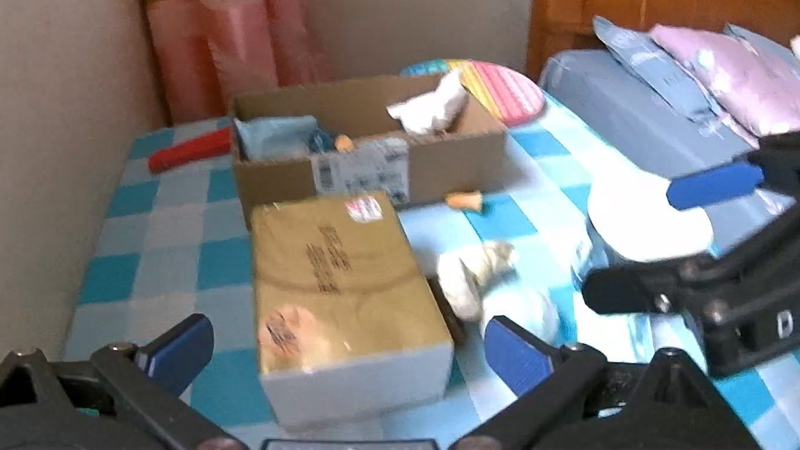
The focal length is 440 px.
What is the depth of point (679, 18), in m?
1.038
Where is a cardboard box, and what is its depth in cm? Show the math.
Pixel: (352, 331)
Edge pixels: (255, 321), (431, 295)
Size in pixels = √((431 - 255)² + (321 - 295)²) = 178 px
Real size ≈ 9.1 cm
Distance = focal length · real size / size in pixels = 440 · 9.1 / 178 = 22.5 cm
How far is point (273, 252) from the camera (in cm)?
25.5
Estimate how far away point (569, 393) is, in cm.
7.2
